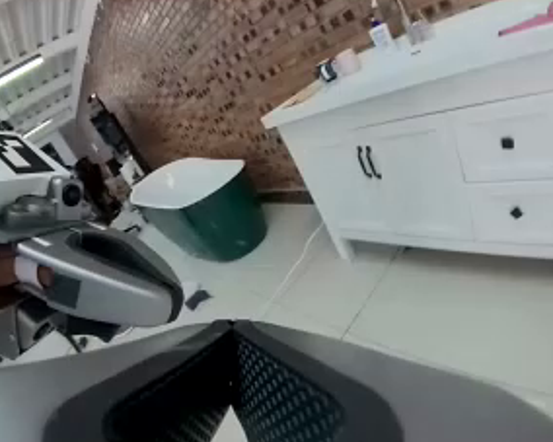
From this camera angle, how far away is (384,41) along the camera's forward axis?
1.01 metres

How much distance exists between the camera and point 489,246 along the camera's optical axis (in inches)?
34.44

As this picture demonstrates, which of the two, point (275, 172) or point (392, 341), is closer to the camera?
point (392, 341)

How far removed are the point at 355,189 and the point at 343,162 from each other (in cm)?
12.4

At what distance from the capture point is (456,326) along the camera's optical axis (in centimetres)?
92.4

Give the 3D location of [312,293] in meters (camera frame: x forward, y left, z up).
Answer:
(1.402, -0.172, -0.343)

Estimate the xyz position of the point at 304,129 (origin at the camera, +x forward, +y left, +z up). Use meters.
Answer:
(1.079, -0.111, 0.344)

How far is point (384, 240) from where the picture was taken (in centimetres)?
119.6

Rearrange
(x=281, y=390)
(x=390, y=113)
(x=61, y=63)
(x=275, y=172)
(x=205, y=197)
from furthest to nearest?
1. (x=61, y=63)
2. (x=275, y=172)
3. (x=205, y=197)
4. (x=390, y=113)
5. (x=281, y=390)

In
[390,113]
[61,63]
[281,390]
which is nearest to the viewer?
[281,390]

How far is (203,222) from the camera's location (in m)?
1.80

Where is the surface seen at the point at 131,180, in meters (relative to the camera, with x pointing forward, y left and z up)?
(3.909, 2.101, 0.564)

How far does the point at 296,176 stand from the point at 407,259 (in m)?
1.05

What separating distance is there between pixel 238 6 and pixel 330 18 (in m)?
0.58

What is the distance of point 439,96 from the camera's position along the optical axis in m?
0.69

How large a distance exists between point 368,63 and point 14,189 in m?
1.32

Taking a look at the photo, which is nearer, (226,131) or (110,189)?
(226,131)

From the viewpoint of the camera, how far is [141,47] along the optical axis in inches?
87.21

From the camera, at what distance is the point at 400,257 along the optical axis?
4.270 feet

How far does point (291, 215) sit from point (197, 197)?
71.4 centimetres

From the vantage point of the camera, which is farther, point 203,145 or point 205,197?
point 203,145

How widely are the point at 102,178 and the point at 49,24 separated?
2206 mm

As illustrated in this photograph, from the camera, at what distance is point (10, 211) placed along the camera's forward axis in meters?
0.14
